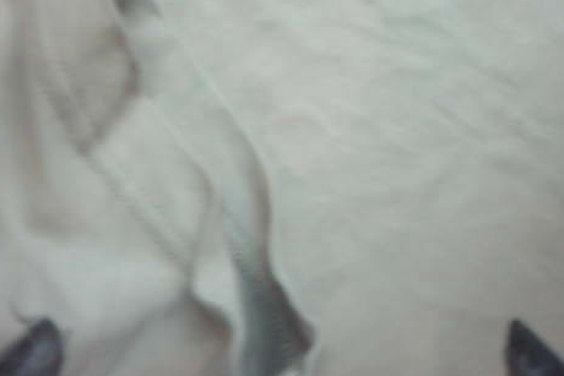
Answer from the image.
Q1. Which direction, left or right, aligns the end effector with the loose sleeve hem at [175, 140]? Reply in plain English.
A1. That's left.

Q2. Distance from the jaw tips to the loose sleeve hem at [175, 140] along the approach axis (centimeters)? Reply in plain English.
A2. I'd say 8.3 cm.

